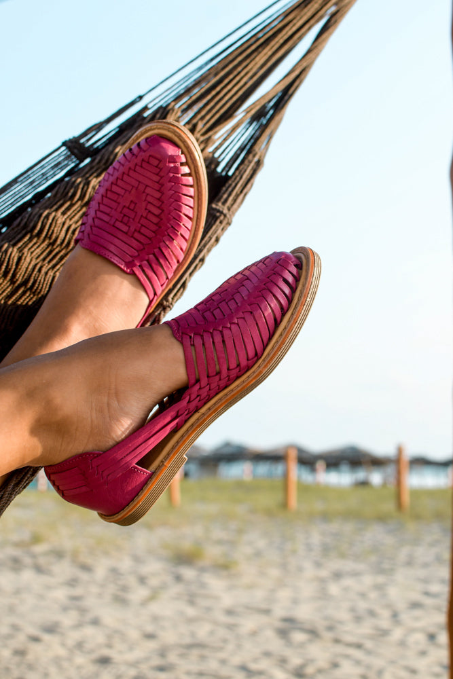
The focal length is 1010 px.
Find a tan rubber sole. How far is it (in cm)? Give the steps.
Location: (225, 398)
Edges: (121, 524), (319, 259)
Size in the image = √((319 - 121)² + (524 - 259)²) = 331 px
True size ≈ 23.5 cm
Depth = focal length × true size / size in the image = 1010 × 23.5 / 331 = 71.7 cm
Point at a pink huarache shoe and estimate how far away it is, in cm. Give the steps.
Location: (212, 388)
Edges: (90, 508), (312, 252)
Size in the image = √((312 - 90)² + (508 - 252)²) = 339 px
True size ≈ 24.0 cm
Depth = focal length × true size / size in the image = 1010 × 24.0 / 339 = 71.5 cm
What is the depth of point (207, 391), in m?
0.70
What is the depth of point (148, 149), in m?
0.81
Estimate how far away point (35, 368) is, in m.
0.67
